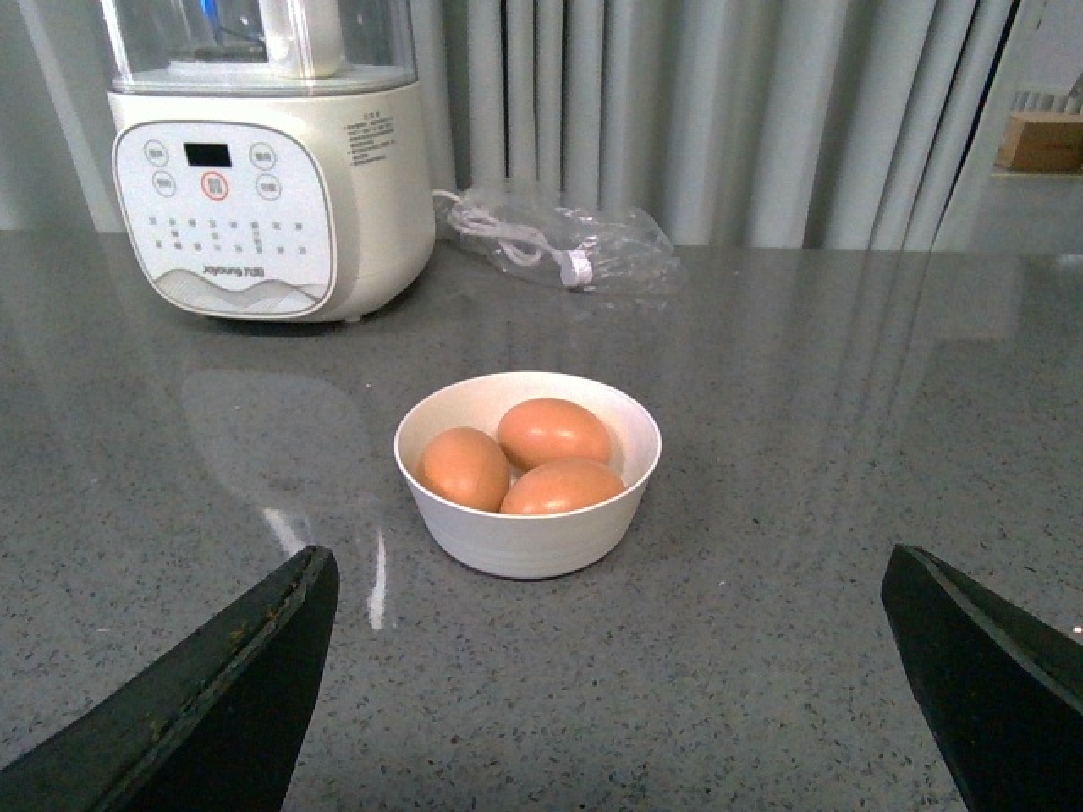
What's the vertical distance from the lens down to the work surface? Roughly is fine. 0.21 m
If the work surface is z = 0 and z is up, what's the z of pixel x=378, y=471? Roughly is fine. 0.00 m
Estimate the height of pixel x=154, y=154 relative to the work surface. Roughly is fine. 0.13 m
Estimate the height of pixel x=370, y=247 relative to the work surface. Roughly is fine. 0.07 m
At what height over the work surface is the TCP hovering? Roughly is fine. 0.14 m
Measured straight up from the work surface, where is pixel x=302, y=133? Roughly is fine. 0.14 m
